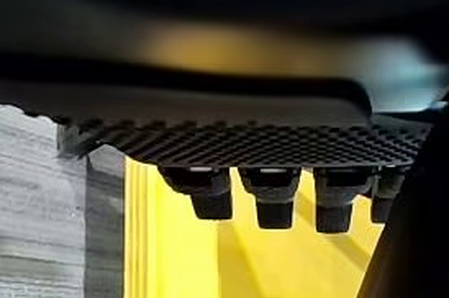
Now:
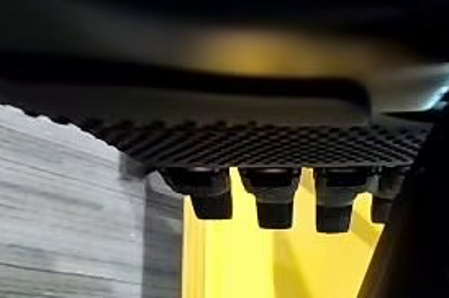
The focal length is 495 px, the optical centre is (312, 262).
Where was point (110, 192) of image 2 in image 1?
[47, 170]
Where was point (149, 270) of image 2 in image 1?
[91, 252]
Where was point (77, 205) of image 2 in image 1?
[14, 186]
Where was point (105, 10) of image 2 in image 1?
on the gripper
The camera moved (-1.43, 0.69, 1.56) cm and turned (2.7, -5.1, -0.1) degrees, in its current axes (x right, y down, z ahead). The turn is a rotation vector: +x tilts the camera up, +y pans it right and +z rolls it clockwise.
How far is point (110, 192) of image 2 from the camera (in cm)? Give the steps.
Same point in image 1: (47, 170)
Lens distortion: small
With the camera's turn undone = (47, 170) rotated by (-2.7, 5.1, 0.1) degrees = (103, 197)
Parallax in x = 103 − 110 = -7 px, too small to triangulate
Depth by eye ≈ 68.6 cm
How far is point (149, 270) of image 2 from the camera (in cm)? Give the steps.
Same point in image 1: (91, 252)
Lens distortion: small
With the camera's turn undone = (91, 252) rotated by (-2.7, 5.1, 0.1) degrees = (142, 275)
Parallax in x = 142 − 149 = -7 px, too small to triangulate
Depth by eye ≈ 70.0 cm
